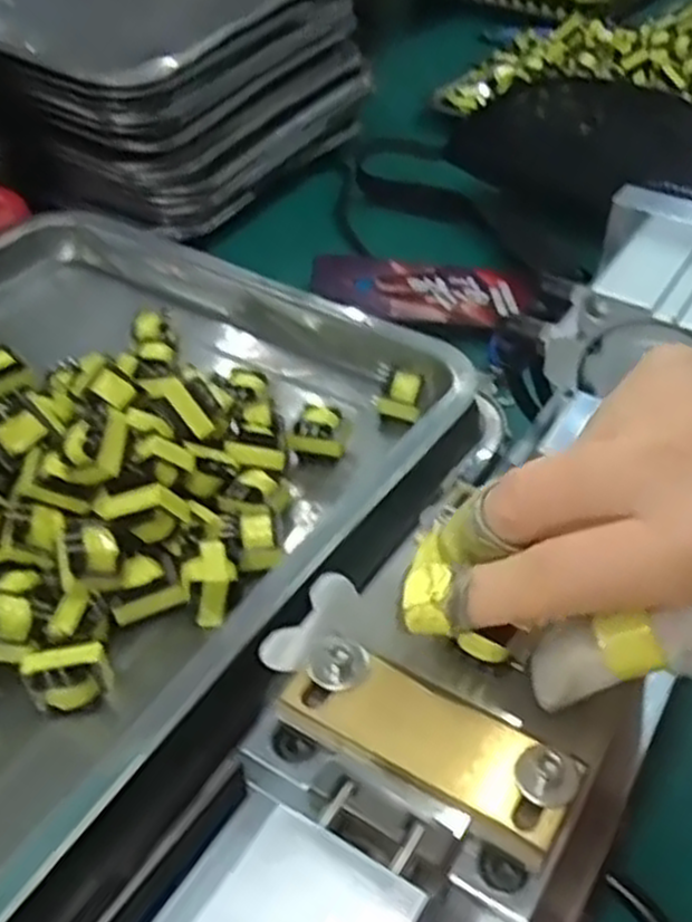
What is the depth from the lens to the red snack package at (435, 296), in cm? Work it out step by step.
Edge pixels: (310, 280), (531, 303)
Physical span across the line of sight ~ 14.6 cm
Apparent span = sqrt((531 - 310)**2 + (303 - 280)**2) = 222 px
Focal length ~ 860 px
Distance = focal length * physical span / apparent span = 860 * 14.6 / 222 = 56.6 cm
